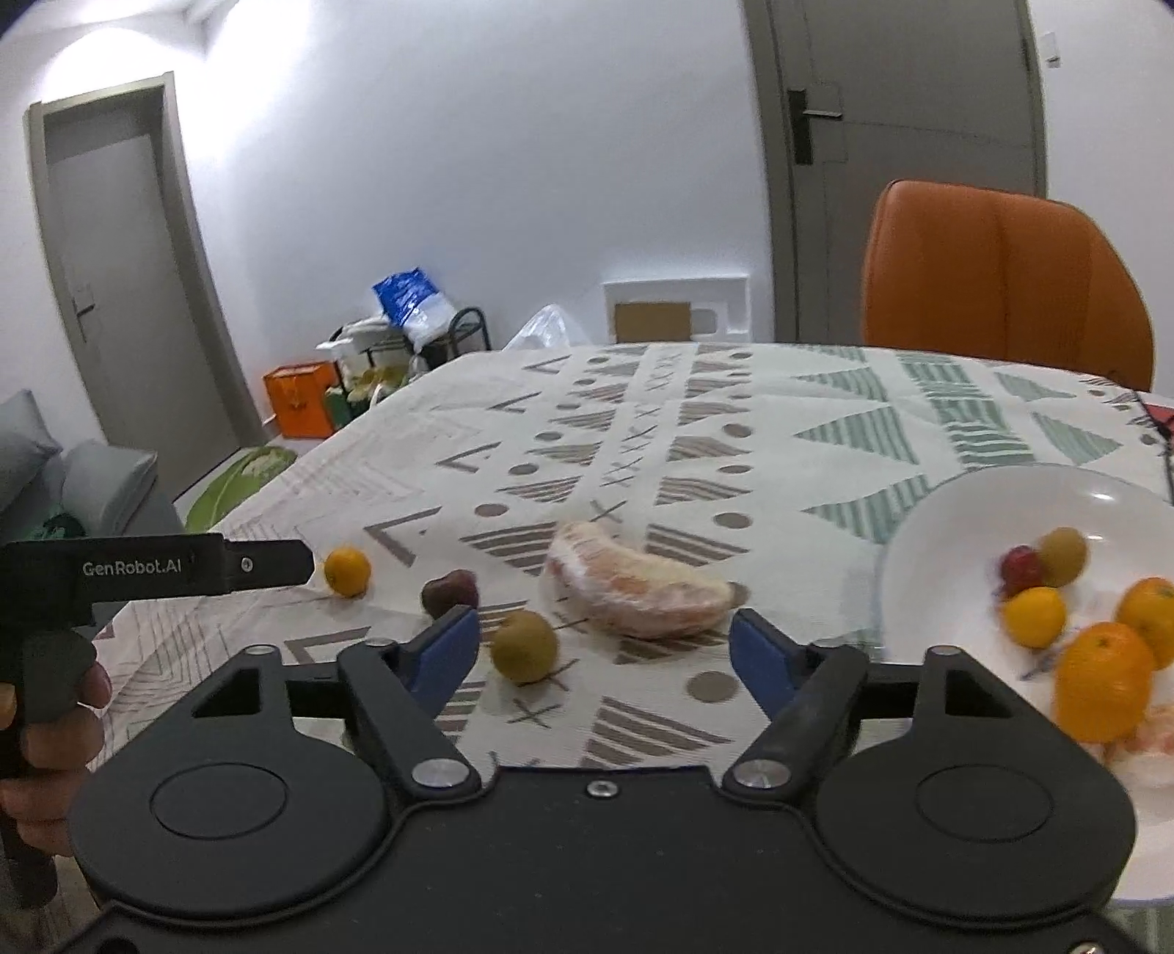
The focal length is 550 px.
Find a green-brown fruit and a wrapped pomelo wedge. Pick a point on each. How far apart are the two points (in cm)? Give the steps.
Green-brown fruit: pixel (524, 646), depth ≈ 19.1 cm
Wrapped pomelo wedge: pixel (638, 590), depth ≈ 20.9 cm
Offset across the image ≈ 4.6 cm
Depth offset = 20.9 - 19.1 = 1.8 cm
Straight-line distance = √(offset across the image² + depth offset²) = √(4.6² + 1.8²) = 4.9 cm
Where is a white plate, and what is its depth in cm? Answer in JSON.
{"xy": [946, 512], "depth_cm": 19.4}
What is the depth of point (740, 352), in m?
0.45
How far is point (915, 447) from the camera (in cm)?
29.0
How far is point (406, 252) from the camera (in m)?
1.83
